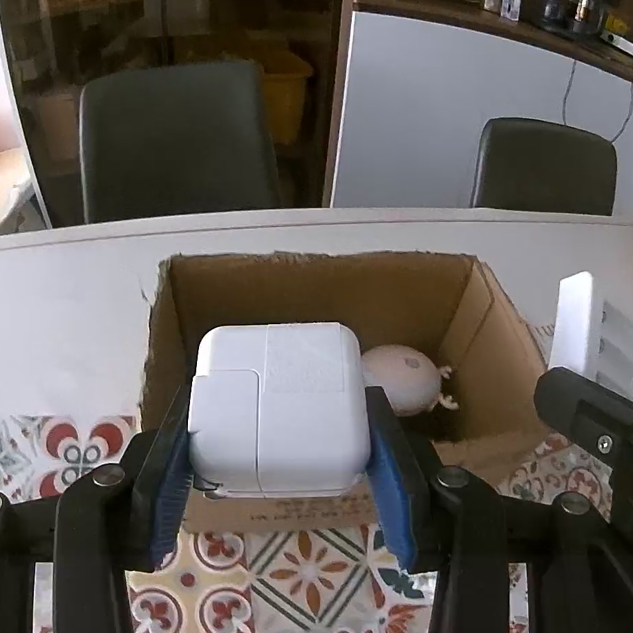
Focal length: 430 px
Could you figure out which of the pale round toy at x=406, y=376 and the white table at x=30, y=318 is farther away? white table
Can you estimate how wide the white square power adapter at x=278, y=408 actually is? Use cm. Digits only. 4.2
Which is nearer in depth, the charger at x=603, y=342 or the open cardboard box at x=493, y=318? charger
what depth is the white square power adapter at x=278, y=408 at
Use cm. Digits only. 9.6
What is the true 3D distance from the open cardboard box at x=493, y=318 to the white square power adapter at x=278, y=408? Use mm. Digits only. 237
